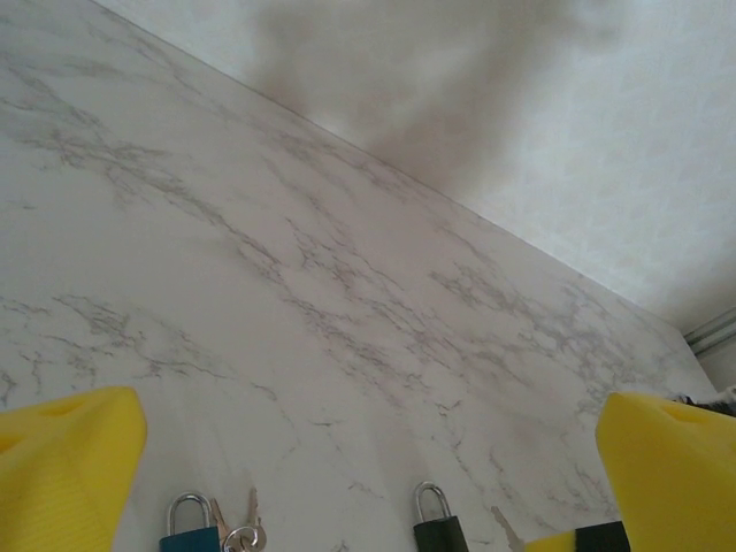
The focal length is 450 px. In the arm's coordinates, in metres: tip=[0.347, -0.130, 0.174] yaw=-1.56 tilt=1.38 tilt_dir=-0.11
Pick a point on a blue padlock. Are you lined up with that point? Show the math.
Blue padlock: at (190, 529)
Where the gripper would land if lowered vertically: below the image
Offset right in the image: about 0.003 m
Offset up in the image: about 0.020 m
Image right, in the arm's axes = (cos(yaw), sin(yaw)) = (cos(-1.56), sin(-1.56)) = (0.011, -1.000)
Image up, in the arm's axes = (-sin(yaw), cos(yaw)) = (1.000, 0.011)
Move = offset right * image right + offset up * image up = 0.003 * (0.011, -1.000) + 0.020 * (1.000, 0.011) = (0.020, -0.003) m
New position = tip + move = (0.347, -0.130) + (0.020, -0.003) = (0.367, -0.133) m
Length of the move = sqrt(0.020^2 + (-0.003)^2) = 0.02022 m
Lined up (within 0.02 m)? 0.02022 >= 0.02, so no
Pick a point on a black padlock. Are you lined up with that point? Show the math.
Black padlock: at (437, 527)
Where the gripper would land if lowered vertically: below the image
Offset right in the image: about 0.140 m
Offset up in the image: about 0.044 m
Image right, in the arm's axes = (cos(yaw), sin(yaw)) = (cos(-1.56), sin(-1.56)) = (0.011, -1.000)
Image up, in the arm's axes = (-sin(yaw), cos(yaw)) = (1.000, 0.011)
Move = offset right * image right + offset up * image up = 0.140 * (0.011, -1.000) + 0.044 * (1.000, 0.011) = (0.046, -0.140) m
New position = tip + move = (0.347, -0.130) + (0.046, -0.140) = (0.393, -0.270) m
Length of the move = sqrt(0.046^2 + (-0.140)^2) = 0.147 m
Lined up (within 0.02 m)? 0.147 >= 0.02, so no
